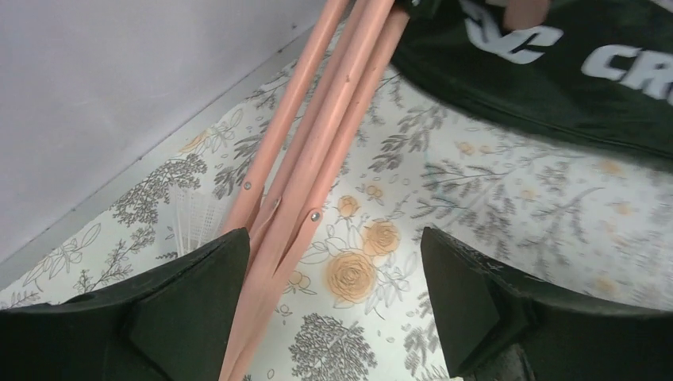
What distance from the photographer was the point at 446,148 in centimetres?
31.7

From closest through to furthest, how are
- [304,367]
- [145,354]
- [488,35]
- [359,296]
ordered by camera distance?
[145,354] → [304,367] → [359,296] → [488,35]

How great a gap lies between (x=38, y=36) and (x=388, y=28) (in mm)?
198

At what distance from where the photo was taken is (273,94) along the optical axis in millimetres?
321

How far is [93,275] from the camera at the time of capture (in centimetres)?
25.5

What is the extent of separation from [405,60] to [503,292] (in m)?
0.29

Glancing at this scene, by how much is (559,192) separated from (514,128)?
0.236 feet

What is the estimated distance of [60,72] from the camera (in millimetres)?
203

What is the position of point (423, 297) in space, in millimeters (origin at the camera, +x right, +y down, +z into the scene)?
(67, 82, 269)

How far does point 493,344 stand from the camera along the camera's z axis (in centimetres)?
8.3

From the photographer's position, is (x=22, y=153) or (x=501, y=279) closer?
(x=501, y=279)

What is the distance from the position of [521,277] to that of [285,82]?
0.29 m

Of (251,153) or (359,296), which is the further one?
(251,153)

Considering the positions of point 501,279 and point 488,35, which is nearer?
point 501,279

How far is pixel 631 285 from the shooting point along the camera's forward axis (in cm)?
28.6

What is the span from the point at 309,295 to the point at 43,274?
0.20 meters

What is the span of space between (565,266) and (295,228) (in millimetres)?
237

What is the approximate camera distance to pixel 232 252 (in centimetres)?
12.4

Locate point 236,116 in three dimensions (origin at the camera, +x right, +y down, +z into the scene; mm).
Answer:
(-93, -71, 311)

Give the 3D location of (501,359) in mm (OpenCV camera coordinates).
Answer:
(39, 39, 81)

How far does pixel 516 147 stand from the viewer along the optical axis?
1.060 feet

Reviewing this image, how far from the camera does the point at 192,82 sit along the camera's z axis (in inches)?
11.52

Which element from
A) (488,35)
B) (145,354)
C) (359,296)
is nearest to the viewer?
(145,354)
